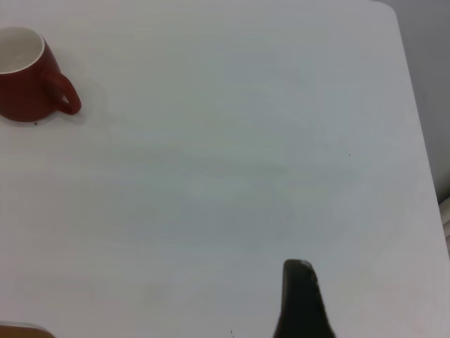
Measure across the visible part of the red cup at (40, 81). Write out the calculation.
Physical span ≈ 10.4 cm
Edge pixels: (40, 34), (40, 119)
Apparent span = 119 - 34 = 85 px
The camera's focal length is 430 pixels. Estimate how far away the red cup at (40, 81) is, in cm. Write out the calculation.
Depth = focal length · physical span / apparent span = 430 · 10.4 / 85 = 52.6 cm
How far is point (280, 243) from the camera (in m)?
0.492
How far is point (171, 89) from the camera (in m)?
0.598
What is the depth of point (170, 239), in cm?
48.6
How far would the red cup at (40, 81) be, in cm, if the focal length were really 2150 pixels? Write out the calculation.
Depth = focal length · physical span / apparent span = 2150 · 10.4 / 85 = 263.1 cm
